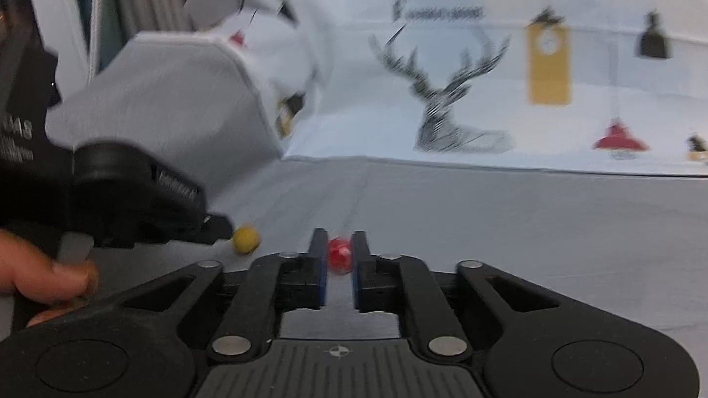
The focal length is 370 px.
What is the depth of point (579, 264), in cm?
25.5
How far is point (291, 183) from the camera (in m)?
0.431
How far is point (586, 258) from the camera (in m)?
0.258
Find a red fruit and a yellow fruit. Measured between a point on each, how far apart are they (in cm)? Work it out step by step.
Red fruit: pixel (339, 254), depth ≈ 29.0 cm
Yellow fruit: pixel (247, 239), depth ≈ 33.5 cm
Offset across the image ≈ 8.8 cm
Depth offset = 33.5 - 29.0 = 4.5 cm
Straight-line distance = √(offset across the image² + depth offset²) = √(8.8² + 4.5²) = 9.9 cm
